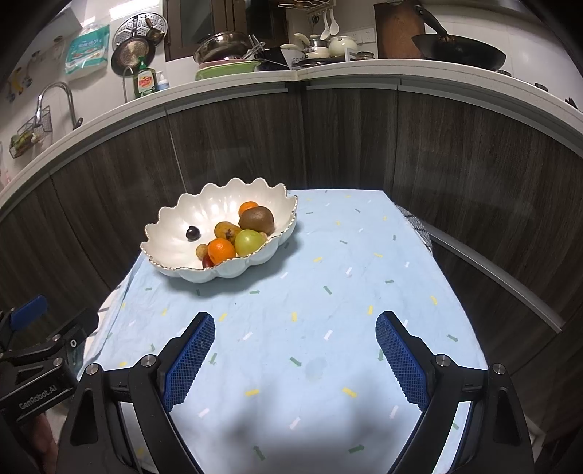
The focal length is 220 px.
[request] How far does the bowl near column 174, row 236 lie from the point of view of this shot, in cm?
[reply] around 40.3 cm
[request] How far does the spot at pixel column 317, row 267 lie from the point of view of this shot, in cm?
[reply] around 34.2 cm
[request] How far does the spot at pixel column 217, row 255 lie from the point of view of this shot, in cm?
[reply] around 32.2 cm
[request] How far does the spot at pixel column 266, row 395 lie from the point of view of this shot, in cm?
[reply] around 19.5 cm
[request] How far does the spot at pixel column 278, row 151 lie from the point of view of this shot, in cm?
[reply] around 72.1 cm
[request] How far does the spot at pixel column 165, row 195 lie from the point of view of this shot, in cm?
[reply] around 57.3 cm
